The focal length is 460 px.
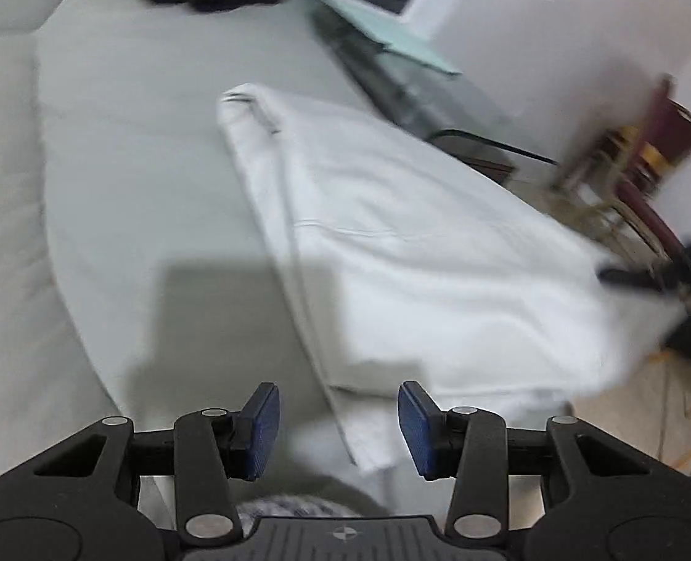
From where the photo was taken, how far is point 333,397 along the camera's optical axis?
0.214 m

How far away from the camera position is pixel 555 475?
0.078m

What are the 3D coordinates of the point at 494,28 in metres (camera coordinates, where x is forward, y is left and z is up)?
(1.078, -0.409, 0.696)

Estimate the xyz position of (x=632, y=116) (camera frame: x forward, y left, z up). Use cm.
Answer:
(211.9, -162.4, 93.5)

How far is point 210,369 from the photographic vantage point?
21.0cm

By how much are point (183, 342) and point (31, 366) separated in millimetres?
77

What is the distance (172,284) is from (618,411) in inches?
61.20

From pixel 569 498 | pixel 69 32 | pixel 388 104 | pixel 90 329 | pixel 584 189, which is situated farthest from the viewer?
pixel 584 189

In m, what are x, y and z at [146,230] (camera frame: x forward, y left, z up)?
(0.242, 0.113, 0.028)

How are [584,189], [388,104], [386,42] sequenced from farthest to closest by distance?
[584,189] → [386,42] → [388,104]

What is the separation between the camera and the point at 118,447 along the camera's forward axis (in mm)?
79

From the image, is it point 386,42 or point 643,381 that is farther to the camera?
point 643,381

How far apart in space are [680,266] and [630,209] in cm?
153.2

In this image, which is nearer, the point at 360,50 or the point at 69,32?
the point at 69,32

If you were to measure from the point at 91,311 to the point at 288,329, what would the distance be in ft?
0.348

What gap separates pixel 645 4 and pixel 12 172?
2021 millimetres

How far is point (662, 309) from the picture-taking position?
0.213 meters

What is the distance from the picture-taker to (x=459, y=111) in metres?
0.671

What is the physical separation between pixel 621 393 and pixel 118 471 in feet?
5.590

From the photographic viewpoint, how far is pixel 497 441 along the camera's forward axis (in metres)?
0.088

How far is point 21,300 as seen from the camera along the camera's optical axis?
0.187 metres

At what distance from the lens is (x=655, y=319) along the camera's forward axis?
215 mm
